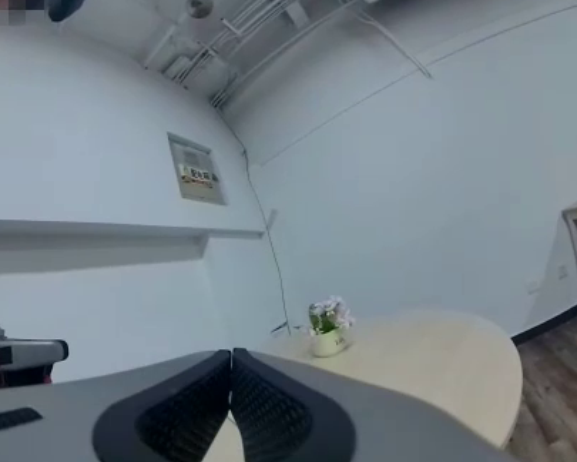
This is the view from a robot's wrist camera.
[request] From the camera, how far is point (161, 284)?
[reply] ~1.010 m.
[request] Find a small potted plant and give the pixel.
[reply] (326, 322)
